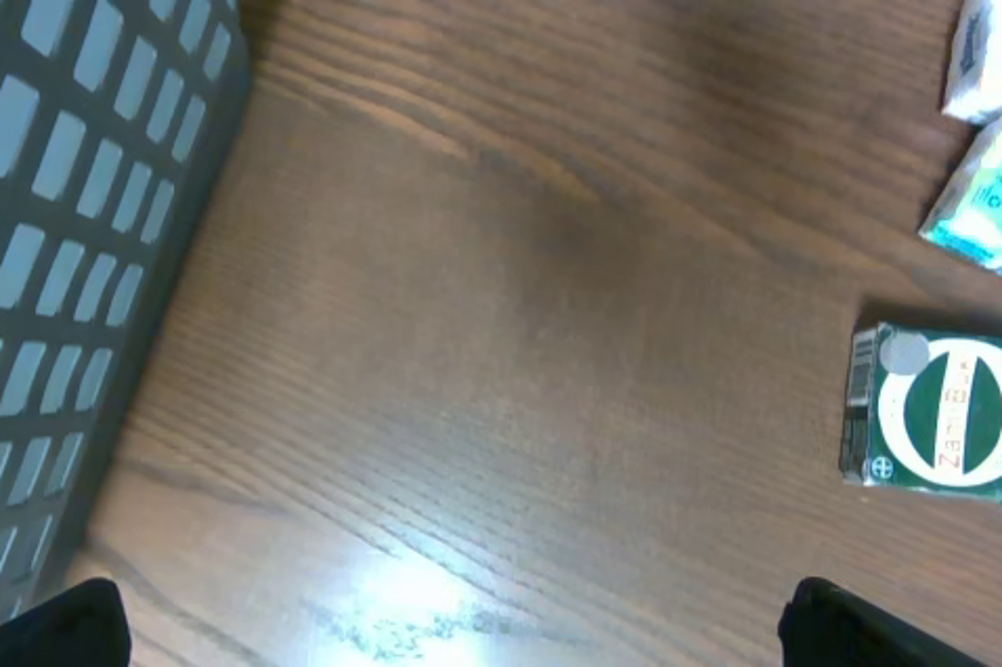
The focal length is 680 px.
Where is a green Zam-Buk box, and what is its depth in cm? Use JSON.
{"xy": [948, 391], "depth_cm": 25.7}
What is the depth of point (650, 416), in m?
0.294
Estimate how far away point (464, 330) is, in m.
0.307
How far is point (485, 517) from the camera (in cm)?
30.1
